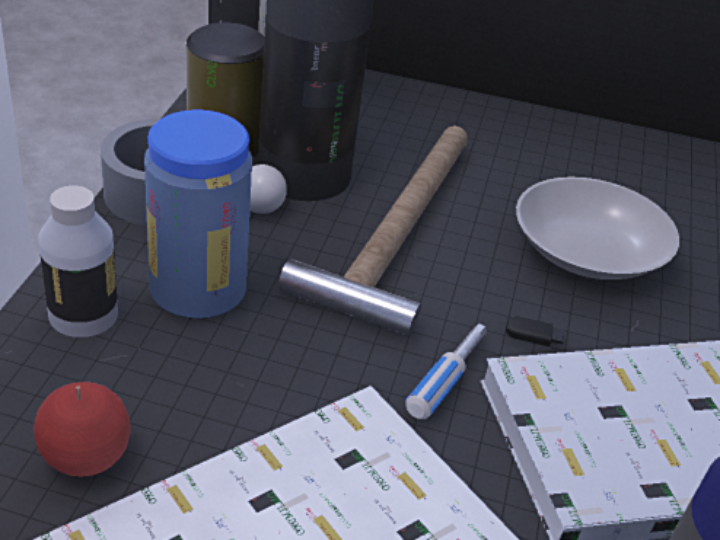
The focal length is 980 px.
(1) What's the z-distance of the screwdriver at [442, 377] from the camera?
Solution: 69.9 cm
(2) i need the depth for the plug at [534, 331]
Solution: 76.6 cm
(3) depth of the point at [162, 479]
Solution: 62.4 cm
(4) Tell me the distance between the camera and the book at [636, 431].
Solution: 67.6 cm
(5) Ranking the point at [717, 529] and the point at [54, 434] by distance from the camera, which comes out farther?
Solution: the point at [54, 434]
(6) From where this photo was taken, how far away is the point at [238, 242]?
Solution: 71.5 cm
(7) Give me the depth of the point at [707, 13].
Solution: 98.3 cm
